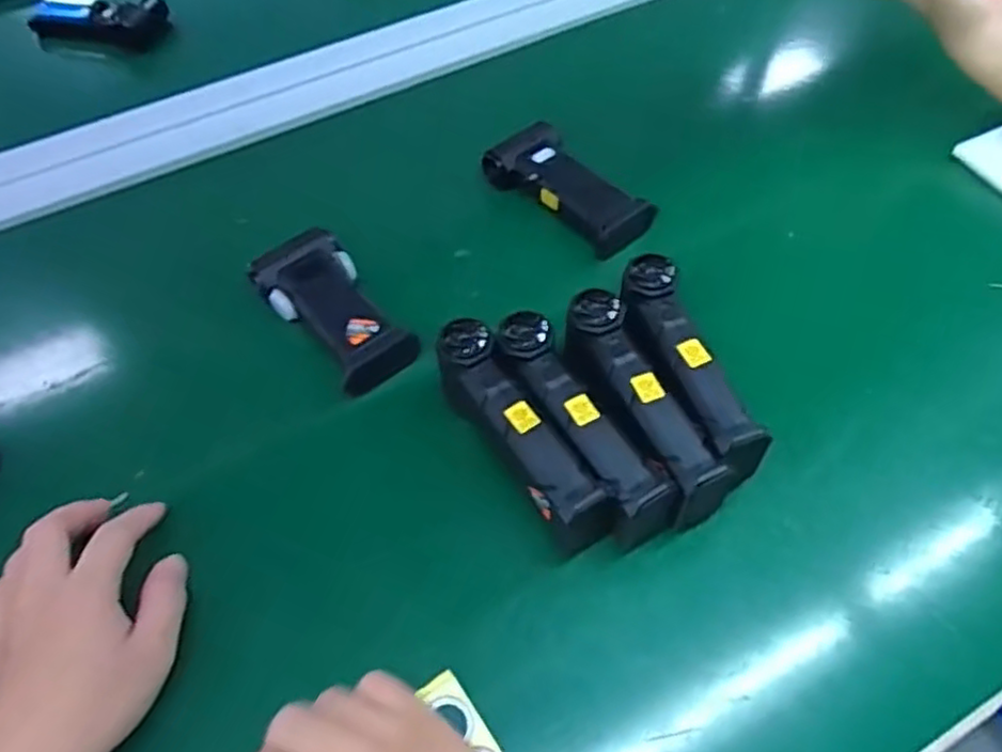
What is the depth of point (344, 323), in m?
0.554
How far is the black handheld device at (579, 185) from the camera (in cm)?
63.9
